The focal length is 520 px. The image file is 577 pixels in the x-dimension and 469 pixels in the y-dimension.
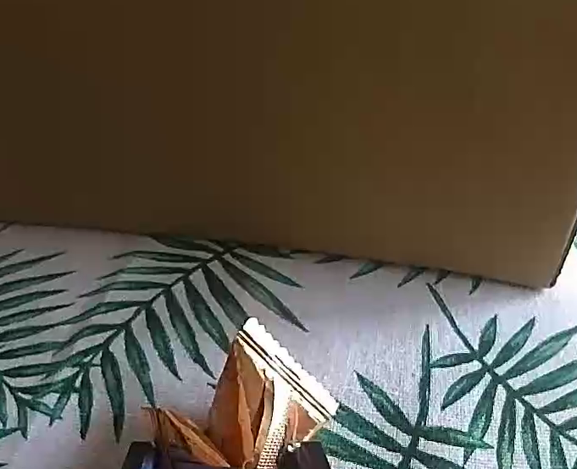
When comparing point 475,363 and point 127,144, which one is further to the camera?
point 127,144

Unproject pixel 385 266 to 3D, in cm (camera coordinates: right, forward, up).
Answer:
(3.5, 18.9, -1.1)

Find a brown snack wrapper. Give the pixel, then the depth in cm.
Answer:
(251, 427), 10.6 cm

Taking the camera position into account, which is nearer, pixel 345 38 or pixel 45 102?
pixel 345 38

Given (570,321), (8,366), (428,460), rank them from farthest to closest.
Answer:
(570,321) → (8,366) → (428,460)

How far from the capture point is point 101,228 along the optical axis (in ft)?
0.670

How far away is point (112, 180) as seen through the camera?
7.39 inches

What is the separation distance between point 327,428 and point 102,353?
73 millimetres

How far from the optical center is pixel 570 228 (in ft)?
0.530

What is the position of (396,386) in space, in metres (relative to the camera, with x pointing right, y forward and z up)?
(0.032, 0.143, -0.043)

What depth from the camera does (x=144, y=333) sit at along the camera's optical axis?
6.27 inches

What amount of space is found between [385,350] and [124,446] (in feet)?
0.269

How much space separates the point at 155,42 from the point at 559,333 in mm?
162

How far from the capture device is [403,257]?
0.184m

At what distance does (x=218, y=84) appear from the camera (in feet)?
0.513

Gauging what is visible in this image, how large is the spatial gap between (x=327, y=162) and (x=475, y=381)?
0.082 metres

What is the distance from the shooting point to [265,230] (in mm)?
189

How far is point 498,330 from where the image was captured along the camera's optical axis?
0.162 meters
